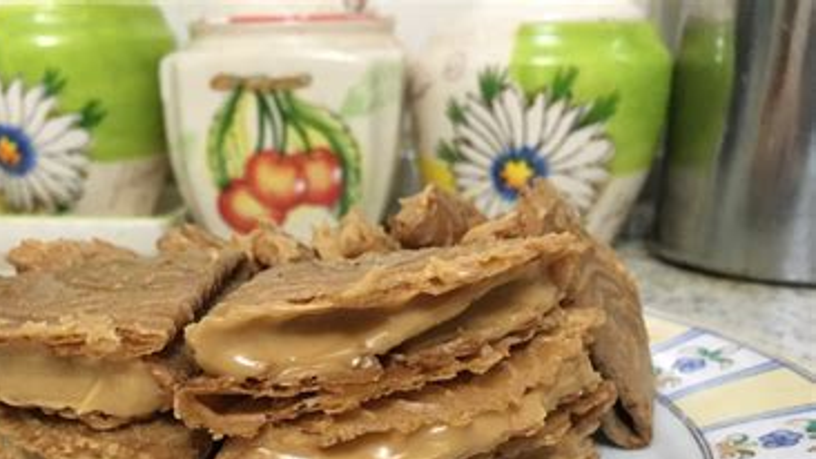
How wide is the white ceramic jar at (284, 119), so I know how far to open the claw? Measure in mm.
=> Approximately 84 mm.
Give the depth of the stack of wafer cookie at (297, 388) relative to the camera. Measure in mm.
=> It's about 323 mm away.
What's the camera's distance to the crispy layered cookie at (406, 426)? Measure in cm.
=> Estimated at 32.4 cm.
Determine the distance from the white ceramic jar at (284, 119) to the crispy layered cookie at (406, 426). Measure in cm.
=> Just about 24.7 cm.
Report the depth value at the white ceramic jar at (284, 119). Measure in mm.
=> It's 547 mm away.
